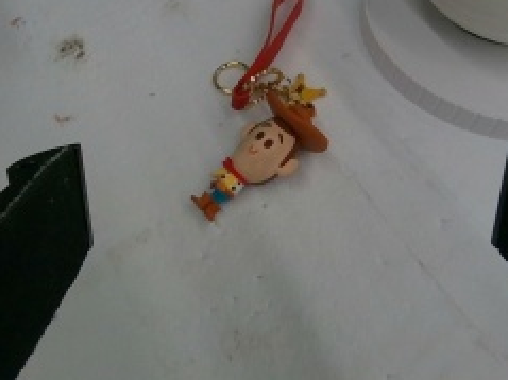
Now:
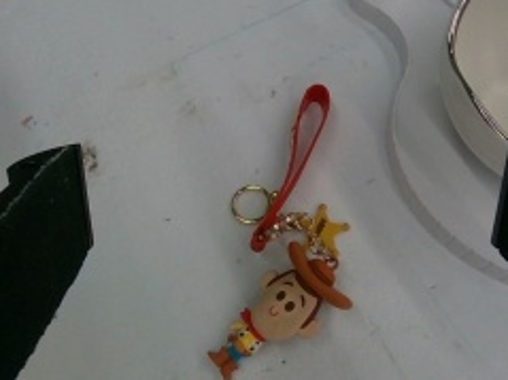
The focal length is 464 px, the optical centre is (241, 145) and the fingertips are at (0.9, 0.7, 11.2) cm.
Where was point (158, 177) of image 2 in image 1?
[143, 60]
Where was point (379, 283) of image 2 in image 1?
[355, 137]
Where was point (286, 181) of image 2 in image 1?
[264, 47]
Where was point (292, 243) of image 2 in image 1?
[270, 90]
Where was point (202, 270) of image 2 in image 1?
[186, 133]
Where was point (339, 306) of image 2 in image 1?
[316, 149]
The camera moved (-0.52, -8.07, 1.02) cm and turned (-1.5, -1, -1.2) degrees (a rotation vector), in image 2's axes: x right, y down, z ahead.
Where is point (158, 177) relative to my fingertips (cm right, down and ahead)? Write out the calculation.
In image 1: (143, 60)
Lens distortion: small
Without the rotation = (143, 60) rotated by (1.5, 1, 1.2) degrees = (153, 46)
Parallax in y = 46 - 177 = -131 px
Pixels from centre = 46 - 145 = -99 px
Depth = (focal length * move down - pixels from centre * move ahead) / parallax = (464 * (-8.07) - (-99) * 1.02) / (-131) = (-3744.48 - (-100.98)) / (-131) = -3643.5 / (-131) = 27.8 cm
Right of the camera = (x - centre x) * depth / focal length = (158 - 241) * 27.8 / 464 = -5.0 cm
Down from the camera = (y - centre y) * depth / focal length = (177 - 145) * 27.8 / 464 = 1.9 cm
From the fingertips = (right, down, depth) - fingertips = (-5.0, 1.9, 27.8) - (0.9, 0.7, 11.2) = (-5.9, 1.2, 16.6) cm
Would closing now pinch that exact spot? no
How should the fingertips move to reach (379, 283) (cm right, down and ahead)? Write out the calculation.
In image 1: (355, 137)
Lens distortion: small
Without the rotation = (355, 137) rotated by (1.5, 1, 1.2) degrees = (364, 127)
Parallax in y = 127 - 283 = -156 px
Pixels from centre = 127 - 145 = -18 px
Depth = (focal length * move down - pixels from centre * move ahead) / parallax = (464 * (-8.07) - (-18) * 1.02) / (-156) = (-3744.48 - (-18.36)) / (-156) = -3726.12 / (-156) = 23.9 cm
Right of the camera = (x - centre x) * depth / focal length = (379 - 241) * 23.9 / 464 = 7.1 cm
Down from the camera = (y - centre y) * depth / focal length = (283 - 145) * 23.9 / 464 = 7.1 cm
From the fingertips = (right, down, depth) - fingertips = (7.1, 7.1, 23.9) - (0.9, 0.7, 11.2) = (6.2, 6.4, 12.7) cm
Would closing now pinch that exact spot? no
